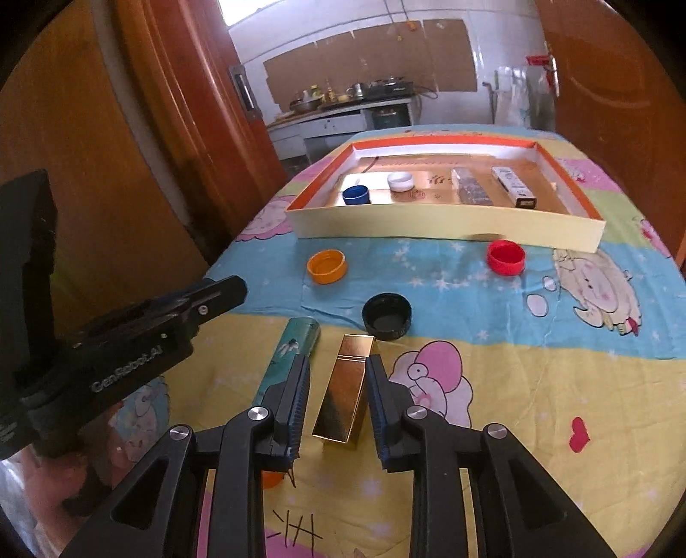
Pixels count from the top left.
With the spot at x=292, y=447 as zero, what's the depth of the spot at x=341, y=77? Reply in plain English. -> 1603 mm farther.
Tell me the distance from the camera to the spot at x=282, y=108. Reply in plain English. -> About 2031 mm from the camera.
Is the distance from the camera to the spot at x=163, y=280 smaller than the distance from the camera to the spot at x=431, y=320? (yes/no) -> No
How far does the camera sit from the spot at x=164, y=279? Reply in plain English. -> Roughly 250 mm.
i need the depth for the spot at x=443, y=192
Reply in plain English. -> I'd say 255 mm.
